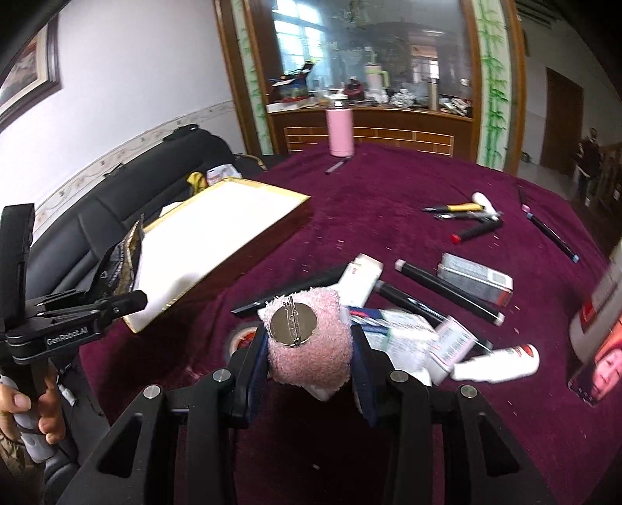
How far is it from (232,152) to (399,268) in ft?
5.664

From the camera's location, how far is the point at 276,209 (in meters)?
0.368

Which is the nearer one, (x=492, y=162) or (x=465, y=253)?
(x=465, y=253)

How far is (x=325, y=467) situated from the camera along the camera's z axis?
14.0cm

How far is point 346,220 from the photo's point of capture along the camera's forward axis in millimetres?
381

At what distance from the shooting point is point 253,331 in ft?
0.742

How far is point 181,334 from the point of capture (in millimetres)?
247

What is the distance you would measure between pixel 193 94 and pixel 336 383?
1863 mm

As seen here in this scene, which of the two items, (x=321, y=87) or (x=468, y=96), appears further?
(x=321, y=87)

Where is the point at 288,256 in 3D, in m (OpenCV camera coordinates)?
(-0.027, -0.016, 0.332)

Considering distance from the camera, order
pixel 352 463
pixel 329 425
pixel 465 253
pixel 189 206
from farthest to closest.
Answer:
pixel 189 206 → pixel 465 253 → pixel 329 425 → pixel 352 463

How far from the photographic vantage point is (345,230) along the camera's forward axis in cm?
36.0

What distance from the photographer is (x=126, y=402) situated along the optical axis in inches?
7.23

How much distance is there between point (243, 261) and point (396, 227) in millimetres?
234

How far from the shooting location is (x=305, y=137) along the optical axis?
128.6cm

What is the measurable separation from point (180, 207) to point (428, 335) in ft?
1.483

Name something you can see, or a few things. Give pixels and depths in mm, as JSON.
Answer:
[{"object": "purple tablecloth", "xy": [388, 194], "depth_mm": 431}, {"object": "small carton", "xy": [474, 280], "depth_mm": 224}, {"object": "box", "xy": [218, 232], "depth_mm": 385}, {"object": "packet", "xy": [120, 264], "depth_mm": 176}, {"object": "fluffy pink brooch", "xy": [311, 342], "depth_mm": 105}, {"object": "pink flask", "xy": [340, 129], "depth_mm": 563}]

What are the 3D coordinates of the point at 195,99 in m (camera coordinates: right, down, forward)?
(-0.792, -1.192, 1.229)
